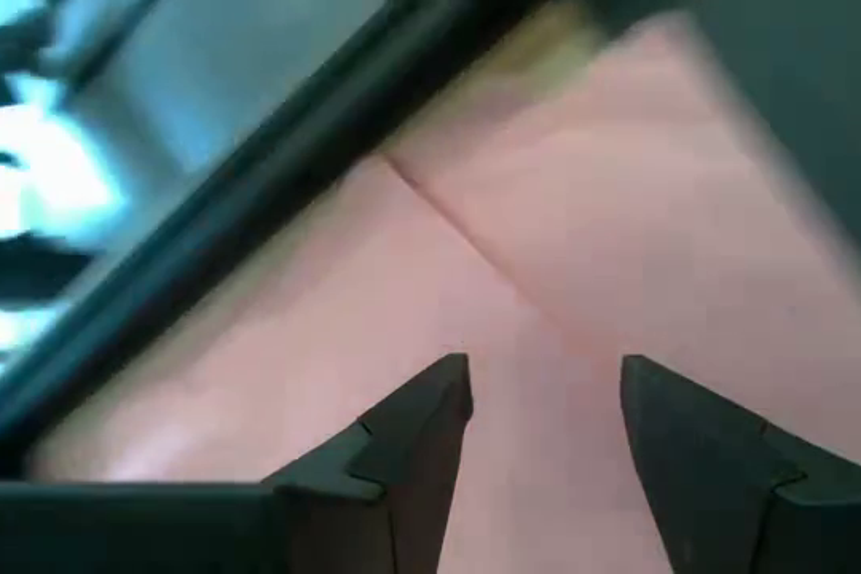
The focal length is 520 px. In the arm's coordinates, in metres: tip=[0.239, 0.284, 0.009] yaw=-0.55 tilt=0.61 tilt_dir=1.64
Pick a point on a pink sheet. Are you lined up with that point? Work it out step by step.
Pink sheet: at (570, 233)
Where the gripper would land if lowered vertically: (562, 379)
Offset right in the image ~ 0.003 m
Offset up in the image ~ 0.035 m
Image right, in the arm's axes = (cos(yaw), sin(yaw)) = (cos(-0.55), sin(-0.55)) = (0.853, -0.523)
Image up, in the arm's axes = (-sin(yaw), cos(yaw)) = (0.523, 0.853)
Move = offset right * image right + offset up * image up = 0.003 * (0.853, -0.523) + 0.035 * (0.523, 0.853) = (0.021, 0.028) m
Target = tip + move = (0.239, 0.284) + (0.021, 0.028) = (0.260, 0.312) m
Length of the move = sqrt(0.021**2 + 0.028**2) = 0.035 m
Lined up (within 0.02 m)? 0.035 >= 0.02, so no
